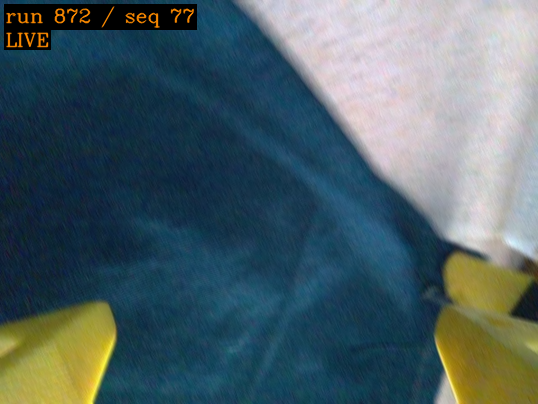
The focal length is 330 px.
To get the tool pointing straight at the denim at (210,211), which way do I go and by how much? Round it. 3 centimetres left and 0 centimetres up
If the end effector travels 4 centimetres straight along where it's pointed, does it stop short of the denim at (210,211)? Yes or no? yes
